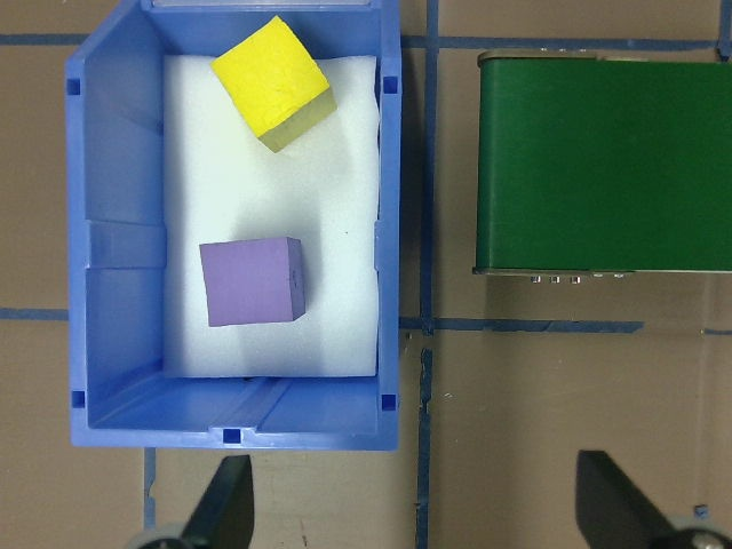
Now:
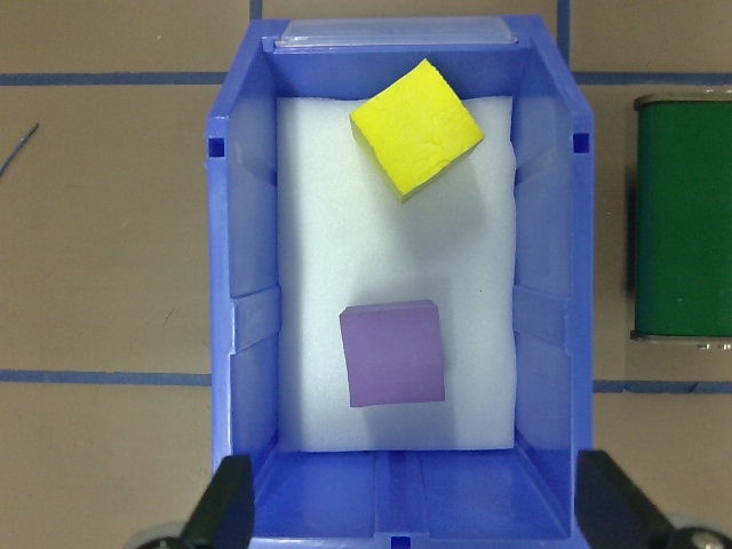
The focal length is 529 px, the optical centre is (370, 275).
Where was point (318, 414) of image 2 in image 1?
[198, 343]
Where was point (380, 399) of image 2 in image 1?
[235, 320]
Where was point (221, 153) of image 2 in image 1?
[77, 92]
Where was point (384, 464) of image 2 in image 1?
[254, 387]
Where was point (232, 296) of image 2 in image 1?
[88, 218]
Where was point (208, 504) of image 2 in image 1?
on the gripper
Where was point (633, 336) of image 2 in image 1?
[473, 271]
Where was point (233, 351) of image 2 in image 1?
[89, 266]
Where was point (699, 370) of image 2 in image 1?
[552, 309]
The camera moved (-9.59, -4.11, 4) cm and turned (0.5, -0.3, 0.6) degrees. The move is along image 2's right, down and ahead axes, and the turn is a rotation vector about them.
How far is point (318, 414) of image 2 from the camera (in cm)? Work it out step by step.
Same point in image 1: (198, 343)
Lens distortion: small
With the camera's turn undone = (198, 343) rotated by (-0.5, 0.3, -0.6) degrees = (202, 349)
Shift in x = 202 − 318 = -116 px
Pixels from centre = 202 − 370 = -168 px
Depth = (focal length × move right − pixels from centre × move ahead) / shift = (529 × (-9.59) − (-168) × 4) / (-116) = (-5073.11 − (-672)) / (-116) = -4401.11 / (-116) = 37.9 cm
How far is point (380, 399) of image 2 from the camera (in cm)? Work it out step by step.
Same point in image 1: (235, 320)
Lens distortion: small
With the camera's turn undone = (235, 320) rotated by (-0.5, 0.3, -0.6) degrees = (238, 326)
Shift in x = 238 − 380 = -142 px
Pixels from centre = 238 − 370 = -132 px
Depth = (focal length × move right − pixels from centre × move ahead) / shift = (529 × (-9.59) − (-132) × 4) / (-142) = (-5073.11 − (-528)) / (-142) = -4545.11 / (-142) = 32.0 cm
